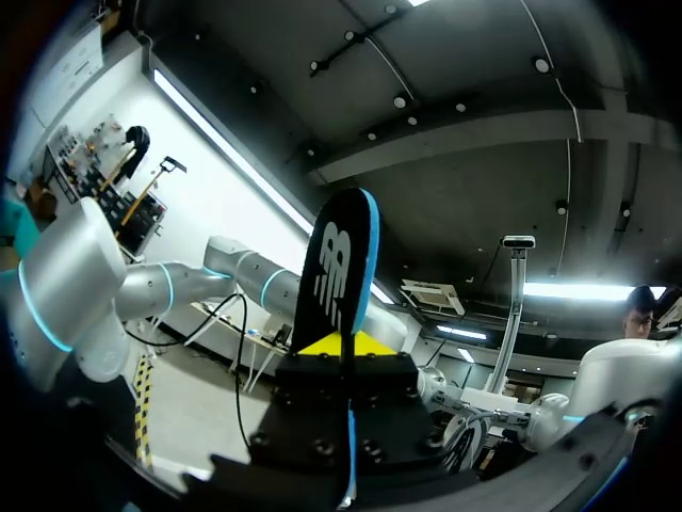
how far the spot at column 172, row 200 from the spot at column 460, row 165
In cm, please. 353.8 cm or so.
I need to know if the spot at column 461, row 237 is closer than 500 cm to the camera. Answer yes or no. Yes
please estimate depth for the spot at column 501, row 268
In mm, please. I'd estimate 2945 mm.
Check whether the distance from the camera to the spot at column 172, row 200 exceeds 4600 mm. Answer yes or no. No
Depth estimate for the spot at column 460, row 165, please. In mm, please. 2138 mm from the camera.
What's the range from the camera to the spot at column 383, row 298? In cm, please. It's about 464.2 cm away.
